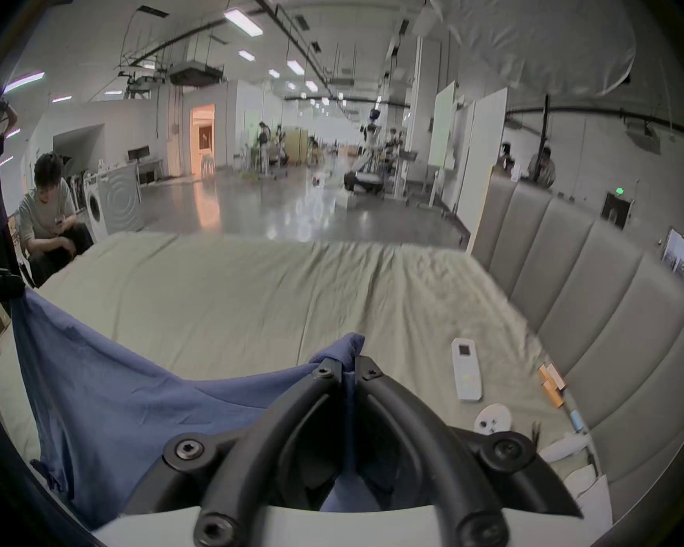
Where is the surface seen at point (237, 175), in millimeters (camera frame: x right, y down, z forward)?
(-2783, -2542, 5091)

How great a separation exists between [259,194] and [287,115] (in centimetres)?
393.9

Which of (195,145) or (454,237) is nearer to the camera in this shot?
(454,237)

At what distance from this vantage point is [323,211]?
2797 mm

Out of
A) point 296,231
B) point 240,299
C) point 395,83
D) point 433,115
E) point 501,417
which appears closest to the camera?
point 501,417

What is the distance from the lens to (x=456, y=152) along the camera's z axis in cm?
286.3

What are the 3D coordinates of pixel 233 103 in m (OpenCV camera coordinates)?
(-3.204, -4.873, 4.692)

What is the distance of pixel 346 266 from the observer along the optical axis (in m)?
0.700

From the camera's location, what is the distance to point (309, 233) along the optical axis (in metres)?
2.210

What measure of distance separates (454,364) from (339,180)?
4.803 meters

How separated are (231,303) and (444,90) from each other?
4.286m

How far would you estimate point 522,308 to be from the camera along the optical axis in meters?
0.495

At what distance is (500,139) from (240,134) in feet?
21.522

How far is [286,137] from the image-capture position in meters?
5.528

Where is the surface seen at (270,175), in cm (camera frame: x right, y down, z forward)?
(-170.0, -229.7, 477.8)

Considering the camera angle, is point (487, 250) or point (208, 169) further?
point (208, 169)

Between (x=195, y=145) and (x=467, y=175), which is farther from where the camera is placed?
(x=195, y=145)

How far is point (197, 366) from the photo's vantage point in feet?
1.154

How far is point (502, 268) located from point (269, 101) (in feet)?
24.770

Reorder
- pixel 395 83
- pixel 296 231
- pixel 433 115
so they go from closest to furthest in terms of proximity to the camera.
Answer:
pixel 296 231 < pixel 433 115 < pixel 395 83

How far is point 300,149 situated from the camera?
18.616 feet

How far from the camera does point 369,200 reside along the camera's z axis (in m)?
3.436

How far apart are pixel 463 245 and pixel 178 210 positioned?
3999mm
